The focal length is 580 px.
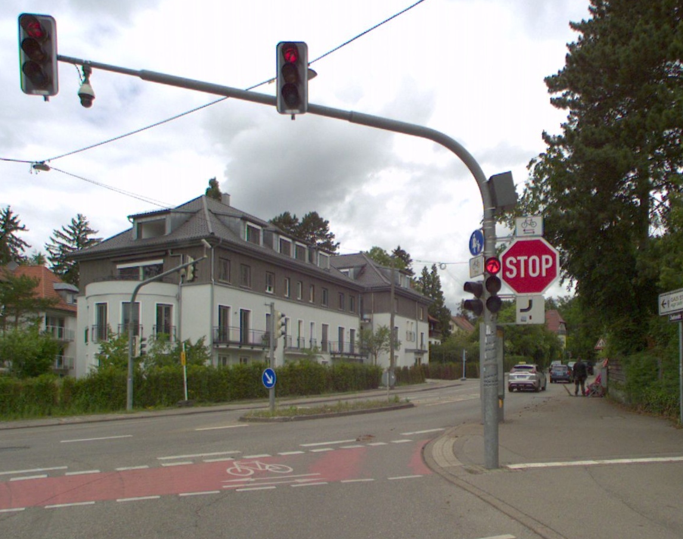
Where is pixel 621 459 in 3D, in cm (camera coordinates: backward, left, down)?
(-865, -451, 299)

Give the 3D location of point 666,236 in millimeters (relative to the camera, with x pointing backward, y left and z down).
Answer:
(-13885, -7939, -783)

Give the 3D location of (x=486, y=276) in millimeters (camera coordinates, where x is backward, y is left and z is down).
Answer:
(-8936, -2251, 120)

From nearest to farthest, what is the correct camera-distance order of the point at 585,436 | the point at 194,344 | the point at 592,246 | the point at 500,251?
the point at 500,251
the point at 585,436
the point at 592,246
the point at 194,344

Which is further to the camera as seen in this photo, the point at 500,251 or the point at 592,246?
the point at 592,246

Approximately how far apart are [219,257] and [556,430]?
28.8 metres

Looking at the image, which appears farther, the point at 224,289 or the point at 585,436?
the point at 224,289

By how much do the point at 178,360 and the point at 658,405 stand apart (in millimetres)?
26246

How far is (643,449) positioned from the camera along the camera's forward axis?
9443 mm

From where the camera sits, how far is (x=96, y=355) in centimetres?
3253

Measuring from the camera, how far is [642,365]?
1610cm

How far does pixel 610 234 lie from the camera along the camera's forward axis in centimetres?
1877

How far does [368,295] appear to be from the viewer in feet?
199

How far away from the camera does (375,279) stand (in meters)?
61.6

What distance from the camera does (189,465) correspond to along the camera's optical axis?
9.17 m

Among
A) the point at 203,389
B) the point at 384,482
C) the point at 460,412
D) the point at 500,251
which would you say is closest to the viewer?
the point at 384,482

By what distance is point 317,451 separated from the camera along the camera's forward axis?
413 inches

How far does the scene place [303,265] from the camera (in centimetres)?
4507

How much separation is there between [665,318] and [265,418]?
1143 cm

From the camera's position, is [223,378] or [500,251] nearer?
[500,251]

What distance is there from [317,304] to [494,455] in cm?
3974

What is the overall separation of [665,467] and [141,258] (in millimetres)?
36579

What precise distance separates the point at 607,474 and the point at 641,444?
3.26 meters
